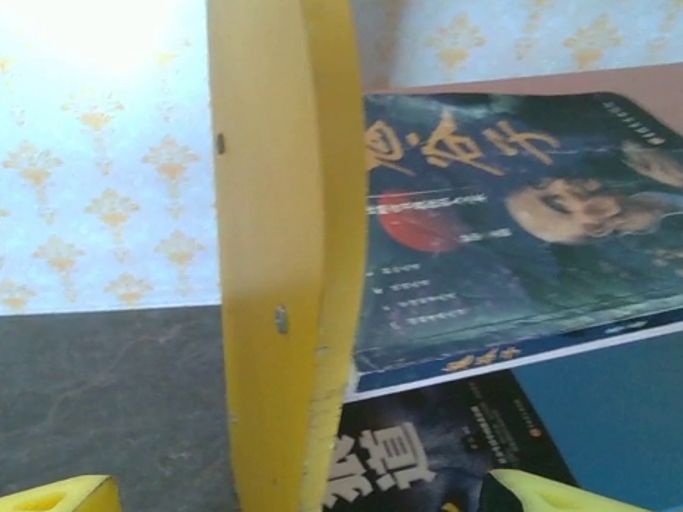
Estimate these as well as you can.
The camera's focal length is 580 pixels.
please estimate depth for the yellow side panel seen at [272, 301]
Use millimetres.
236 mm
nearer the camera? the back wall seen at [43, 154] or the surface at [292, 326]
the surface at [292, 326]
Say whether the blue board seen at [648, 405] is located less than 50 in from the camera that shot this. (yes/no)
yes
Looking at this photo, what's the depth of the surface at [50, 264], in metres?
0.664 m
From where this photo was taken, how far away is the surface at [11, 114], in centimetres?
54.0 cm
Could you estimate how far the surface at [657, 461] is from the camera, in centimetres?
48.8 cm
